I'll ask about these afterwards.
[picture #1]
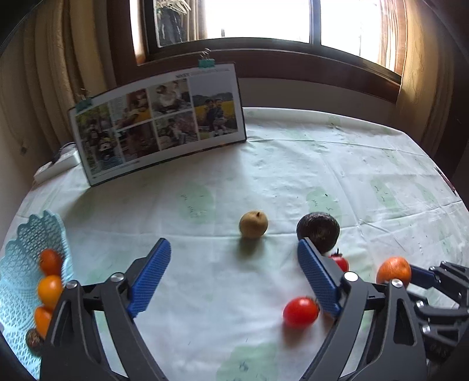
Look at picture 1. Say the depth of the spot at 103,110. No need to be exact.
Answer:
about 20 cm
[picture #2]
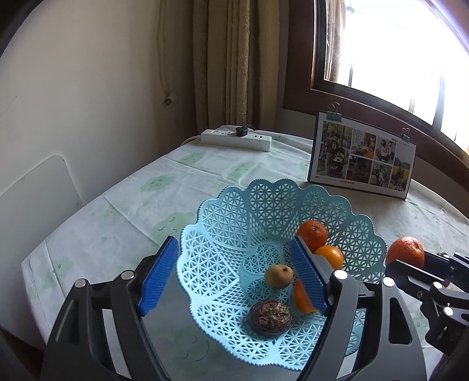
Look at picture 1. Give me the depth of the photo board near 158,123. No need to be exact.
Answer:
about 25 cm
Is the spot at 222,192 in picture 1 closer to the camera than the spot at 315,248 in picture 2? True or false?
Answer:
false
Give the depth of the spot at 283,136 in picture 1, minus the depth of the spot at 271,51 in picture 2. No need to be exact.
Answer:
-22 cm
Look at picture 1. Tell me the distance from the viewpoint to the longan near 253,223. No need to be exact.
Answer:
about 16 cm
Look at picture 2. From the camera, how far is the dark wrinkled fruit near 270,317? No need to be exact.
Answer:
about 12 cm
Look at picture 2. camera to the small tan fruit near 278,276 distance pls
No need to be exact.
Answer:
about 15 cm
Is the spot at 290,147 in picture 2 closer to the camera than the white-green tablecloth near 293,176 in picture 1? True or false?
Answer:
false
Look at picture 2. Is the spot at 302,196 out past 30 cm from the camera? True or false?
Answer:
false
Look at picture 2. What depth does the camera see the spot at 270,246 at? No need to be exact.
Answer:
about 21 cm
